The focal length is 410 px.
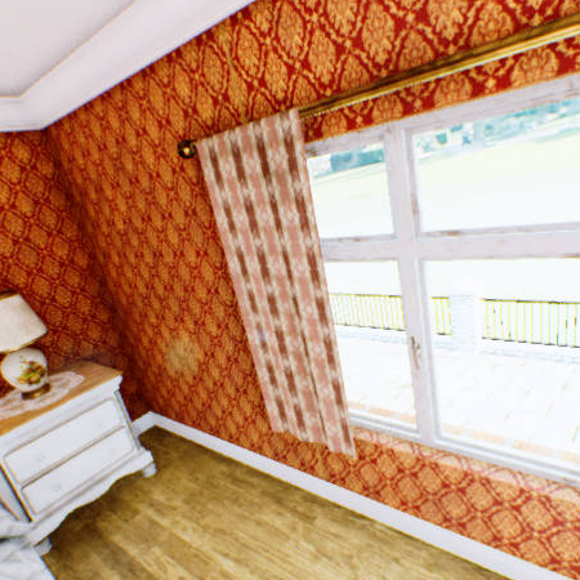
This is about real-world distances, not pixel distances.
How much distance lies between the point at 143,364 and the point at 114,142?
2.06 m

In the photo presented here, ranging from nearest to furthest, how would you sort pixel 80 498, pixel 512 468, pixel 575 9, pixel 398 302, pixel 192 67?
pixel 575 9 → pixel 512 468 → pixel 192 67 → pixel 80 498 → pixel 398 302

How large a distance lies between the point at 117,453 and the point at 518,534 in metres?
2.97

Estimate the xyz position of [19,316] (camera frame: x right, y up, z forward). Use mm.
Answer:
(-1940, -205, 3065)

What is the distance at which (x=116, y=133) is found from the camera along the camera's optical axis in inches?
119

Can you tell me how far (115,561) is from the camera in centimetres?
276

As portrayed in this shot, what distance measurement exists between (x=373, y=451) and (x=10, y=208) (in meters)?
3.40

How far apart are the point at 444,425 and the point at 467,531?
0.58m

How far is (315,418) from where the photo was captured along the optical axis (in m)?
2.54

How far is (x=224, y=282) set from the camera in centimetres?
280

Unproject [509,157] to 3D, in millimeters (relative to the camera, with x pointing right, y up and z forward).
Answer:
(35413, 20925, 66652)

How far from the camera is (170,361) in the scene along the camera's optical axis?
3.71 meters

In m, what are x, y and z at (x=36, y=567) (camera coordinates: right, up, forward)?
(-1.33, -1.47, 2.11)

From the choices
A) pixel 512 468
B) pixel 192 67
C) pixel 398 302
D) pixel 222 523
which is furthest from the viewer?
pixel 398 302

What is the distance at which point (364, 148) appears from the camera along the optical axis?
7337cm

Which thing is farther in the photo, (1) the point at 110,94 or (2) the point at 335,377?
(1) the point at 110,94

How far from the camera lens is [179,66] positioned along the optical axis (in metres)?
2.41

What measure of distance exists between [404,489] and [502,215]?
114 feet

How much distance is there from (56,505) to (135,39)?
321 cm

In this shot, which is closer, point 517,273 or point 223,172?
point 223,172

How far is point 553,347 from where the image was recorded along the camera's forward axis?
10794mm

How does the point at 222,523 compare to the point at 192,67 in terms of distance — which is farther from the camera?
the point at 222,523

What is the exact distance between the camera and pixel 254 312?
255 centimetres
